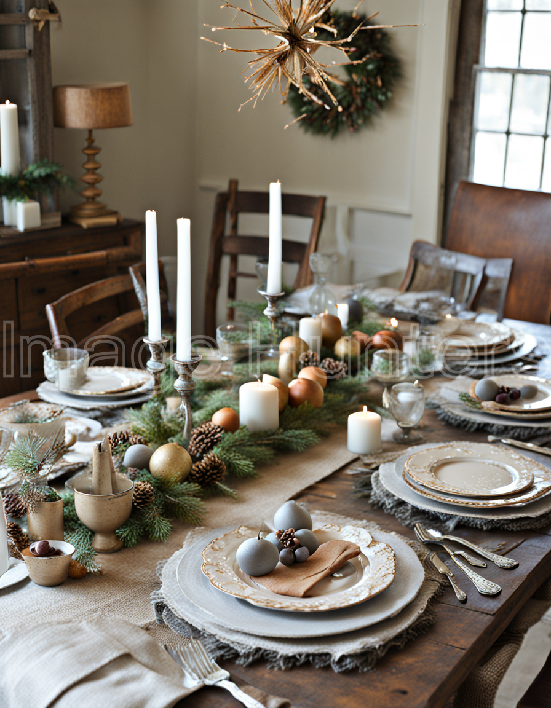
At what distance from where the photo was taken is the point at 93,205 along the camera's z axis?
10.4 ft

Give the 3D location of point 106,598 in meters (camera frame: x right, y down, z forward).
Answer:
(-0.21, 0.31, 0.92)

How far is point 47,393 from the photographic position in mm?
1573

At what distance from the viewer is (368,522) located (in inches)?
42.7

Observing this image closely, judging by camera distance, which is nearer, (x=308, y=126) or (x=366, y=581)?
(x=366, y=581)

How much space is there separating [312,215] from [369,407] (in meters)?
1.71

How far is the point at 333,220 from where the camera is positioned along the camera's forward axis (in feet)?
12.3

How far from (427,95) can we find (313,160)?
682 mm

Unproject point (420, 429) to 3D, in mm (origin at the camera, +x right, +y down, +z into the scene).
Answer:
(292, 153, 1483)

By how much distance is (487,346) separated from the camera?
73.3 inches

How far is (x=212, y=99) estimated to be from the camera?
4.00 metres

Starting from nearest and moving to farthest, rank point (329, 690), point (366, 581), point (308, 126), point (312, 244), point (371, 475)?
point (329, 690) < point (366, 581) < point (371, 475) < point (312, 244) < point (308, 126)

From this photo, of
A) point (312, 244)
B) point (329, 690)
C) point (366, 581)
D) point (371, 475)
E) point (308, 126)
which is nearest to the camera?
point (329, 690)

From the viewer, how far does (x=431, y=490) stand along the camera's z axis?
3.81 ft

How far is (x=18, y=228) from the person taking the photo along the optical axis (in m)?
2.93

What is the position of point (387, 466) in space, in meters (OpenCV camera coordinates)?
(0.19, 0.19, 1.26)

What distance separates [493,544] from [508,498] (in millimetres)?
108

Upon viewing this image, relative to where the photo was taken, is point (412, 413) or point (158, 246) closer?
point (412, 413)

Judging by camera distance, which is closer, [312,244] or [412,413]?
[412,413]

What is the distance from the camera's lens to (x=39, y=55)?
2.88 meters

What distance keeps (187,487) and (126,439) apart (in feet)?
0.63

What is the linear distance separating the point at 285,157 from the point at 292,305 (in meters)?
1.90

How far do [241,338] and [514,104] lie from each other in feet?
7.07
